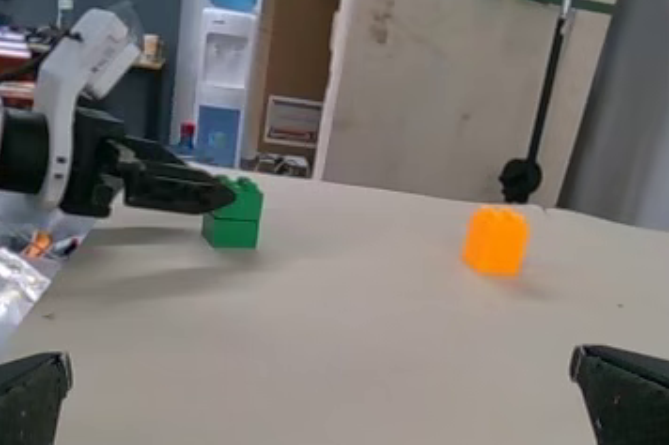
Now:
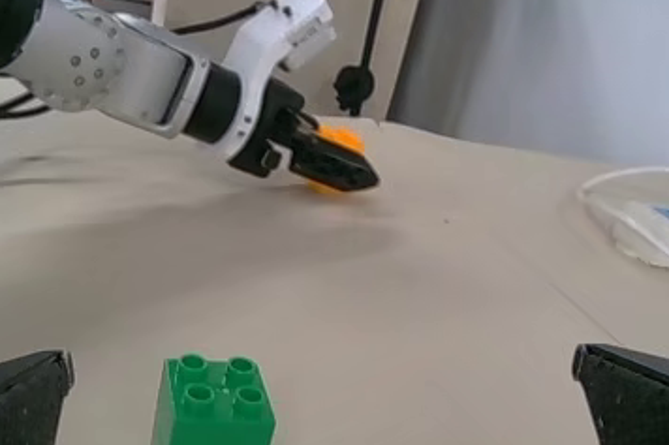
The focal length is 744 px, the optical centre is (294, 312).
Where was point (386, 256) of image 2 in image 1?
[552, 336]
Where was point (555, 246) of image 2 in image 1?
out of view
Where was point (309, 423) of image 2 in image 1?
out of view
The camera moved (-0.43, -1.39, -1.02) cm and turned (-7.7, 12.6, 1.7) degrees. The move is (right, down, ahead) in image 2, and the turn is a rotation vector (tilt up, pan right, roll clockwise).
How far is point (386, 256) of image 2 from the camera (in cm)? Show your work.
In image 1: (552, 336)
Lens distortion: small
Without the rotation = (552, 336) rotated by (7.7, -12.6, -1.7) degrees = (379, 232)
Disparity in y = 232 - 256 = -24 px
Pixels from centre = 232 - 312 = -80 px
Depth = (focal length * move down - pixels from centre * move ahead) / disparity = (744 * (-1.39) - (-80) * (-1.02)) / (-24) = (-1034.16 - 81.6) / (-24) = -1115.76 / (-24) = 46.5 cm
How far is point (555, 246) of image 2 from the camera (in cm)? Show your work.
In image 1: out of view, so can't triangulate
Depth by eye: about 55.4 cm
